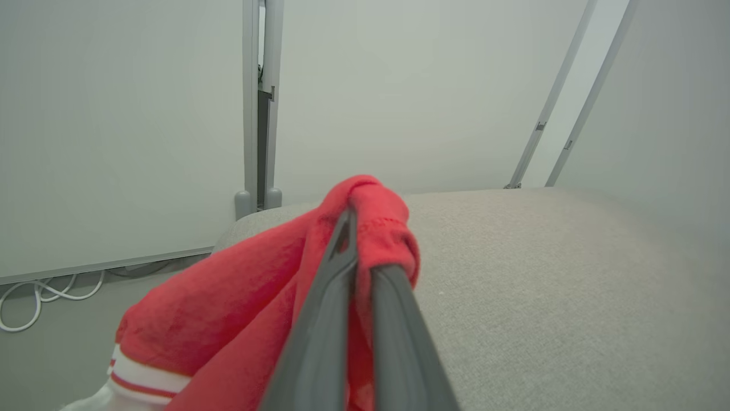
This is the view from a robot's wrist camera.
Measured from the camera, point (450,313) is 29 cm away.
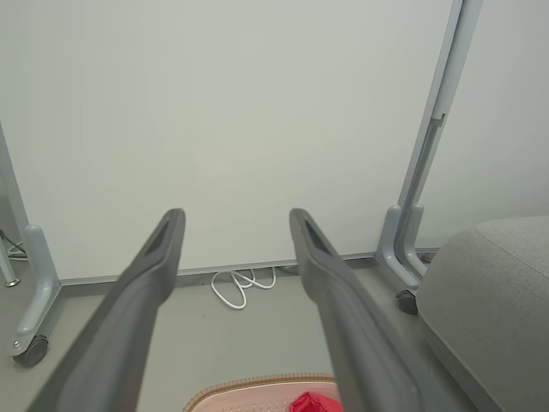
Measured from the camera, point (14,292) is 72 cm away.
